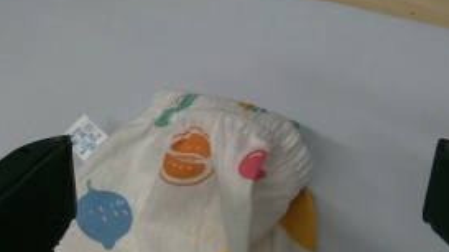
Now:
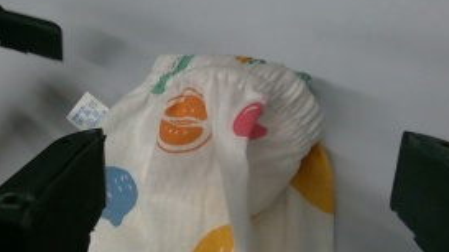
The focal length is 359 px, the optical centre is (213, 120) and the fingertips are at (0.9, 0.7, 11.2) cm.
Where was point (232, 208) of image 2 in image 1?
[233, 241]
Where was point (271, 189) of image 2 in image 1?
[262, 226]
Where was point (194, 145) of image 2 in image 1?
[196, 180]
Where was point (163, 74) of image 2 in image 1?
[166, 109]
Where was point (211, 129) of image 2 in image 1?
[214, 167]
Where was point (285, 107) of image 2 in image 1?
[282, 154]
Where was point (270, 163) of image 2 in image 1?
[265, 203]
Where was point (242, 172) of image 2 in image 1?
[246, 210]
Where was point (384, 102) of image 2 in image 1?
[364, 156]
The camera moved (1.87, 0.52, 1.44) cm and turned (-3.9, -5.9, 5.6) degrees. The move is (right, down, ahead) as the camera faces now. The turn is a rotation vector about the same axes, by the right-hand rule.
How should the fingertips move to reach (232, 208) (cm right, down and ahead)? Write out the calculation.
Same point in image 1: (233, 241)
Lens distortion: small
With the camera's turn undone = (233, 241) rotated by (3.9, 5.9, -5.6) degrees = (280, 211)
Parallax in x = 280 - 232 = 48 px
Pixels from centre = 280 - 213 = 67 px
Depth = (focal length · move right - pixels from centre · move ahead) / parallax = (359 · 1.87 - 67 · 1.44) / 48 = (671.33 - 96.48) / 48 = 574.85 / 48 = 12.0 cm
Right of the camera = (x - centre x) · depth / focal length = (232 - 213) · 12.0 / 359 = 0.6 cm
Down from the camera = (y - centre y) · depth / focal length = (208 - 120) · 12.0 / 359 = 2.9 cm
Offset = (right, down, depth) - fingertips = (0.6, 2.9, 12.0) - (0.9, 0.7, 11.2) = (-0.3, 2.2, 0.8) cm
Between the fingers? no
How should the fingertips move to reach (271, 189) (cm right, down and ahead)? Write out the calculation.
Same point in image 1: (262, 226)
Lens distortion: small
With the camera's turn undone = (262, 226) rotated by (3.9, 5.9, -5.6) degrees = (308, 195)
Parallax in x = 308 - 271 = 37 px
Pixels from centre = 308 - 213 = 95 px
Depth = (focal length · move right - pixels from centre · move ahead) / parallax = (359 · 1.87 - 95 · 1.44) / 37 = (671.33 - 136.8) / 37 = 534.53 / 37 = 14.4 cm
Right of the camera = (x - centre x) · depth / focal length = (271 - 213) · 14.4 / 359 = 2.3 cm
Down from the camera = (y - centre y) · depth / focal length = (189 - 120) · 14.4 / 359 = 2.8 cm
Offset = (right, down, depth) - fingertips = (2.3, 2.8, 14.4) - (0.9, 0.7, 11.2) = (1.4, 2.1, 3.2) cm
Between the fingers? no
